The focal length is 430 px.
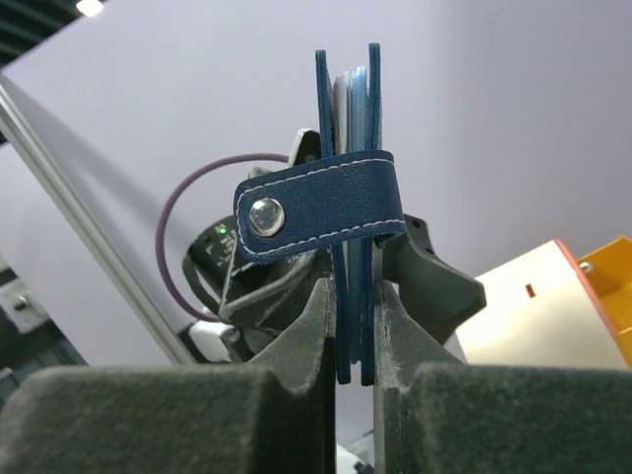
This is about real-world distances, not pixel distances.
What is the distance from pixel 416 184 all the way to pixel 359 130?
2.119 ft

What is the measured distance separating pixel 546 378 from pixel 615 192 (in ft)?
2.826

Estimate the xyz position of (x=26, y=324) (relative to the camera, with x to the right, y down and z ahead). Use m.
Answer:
(-0.730, 0.222, 1.157)

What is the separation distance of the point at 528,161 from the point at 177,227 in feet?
2.111

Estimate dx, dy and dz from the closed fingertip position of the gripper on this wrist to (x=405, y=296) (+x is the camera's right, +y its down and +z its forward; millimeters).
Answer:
(39, 18, 104)

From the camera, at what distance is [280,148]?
76.0cm

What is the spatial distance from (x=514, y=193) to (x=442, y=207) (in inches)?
5.16

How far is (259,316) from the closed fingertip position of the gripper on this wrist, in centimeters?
8.7

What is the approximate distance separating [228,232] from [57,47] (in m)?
0.632

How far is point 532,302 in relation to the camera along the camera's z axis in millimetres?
497

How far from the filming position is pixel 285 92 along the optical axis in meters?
0.739

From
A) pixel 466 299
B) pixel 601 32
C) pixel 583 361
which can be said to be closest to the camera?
pixel 466 299

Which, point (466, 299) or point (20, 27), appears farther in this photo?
point (20, 27)

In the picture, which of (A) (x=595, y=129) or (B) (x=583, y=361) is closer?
(B) (x=583, y=361)

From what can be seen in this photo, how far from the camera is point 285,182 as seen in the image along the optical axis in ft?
0.365

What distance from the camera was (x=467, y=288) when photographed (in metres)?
0.204

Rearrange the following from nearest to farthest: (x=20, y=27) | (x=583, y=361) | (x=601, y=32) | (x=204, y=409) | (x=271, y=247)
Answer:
(x=204, y=409)
(x=271, y=247)
(x=583, y=361)
(x=601, y=32)
(x=20, y=27)

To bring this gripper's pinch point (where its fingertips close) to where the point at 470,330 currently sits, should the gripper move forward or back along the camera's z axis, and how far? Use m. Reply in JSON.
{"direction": "forward", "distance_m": 0.383}

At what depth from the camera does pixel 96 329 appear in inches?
40.65

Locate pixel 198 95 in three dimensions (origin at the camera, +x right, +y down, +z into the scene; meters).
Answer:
(-0.197, -0.241, 0.756)

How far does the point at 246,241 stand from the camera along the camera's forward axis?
0.364 feet

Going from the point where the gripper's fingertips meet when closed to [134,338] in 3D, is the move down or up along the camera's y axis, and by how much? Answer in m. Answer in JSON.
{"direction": "down", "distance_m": 0.214}

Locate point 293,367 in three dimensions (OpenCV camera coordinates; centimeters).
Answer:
(-0.4, 2.3, 7.6)

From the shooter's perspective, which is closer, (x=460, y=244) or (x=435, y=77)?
(x=435, y=77)

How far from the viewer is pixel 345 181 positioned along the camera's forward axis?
110mm

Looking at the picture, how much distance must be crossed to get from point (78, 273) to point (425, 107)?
0.824 metres

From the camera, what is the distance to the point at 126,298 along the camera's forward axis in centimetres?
79.7
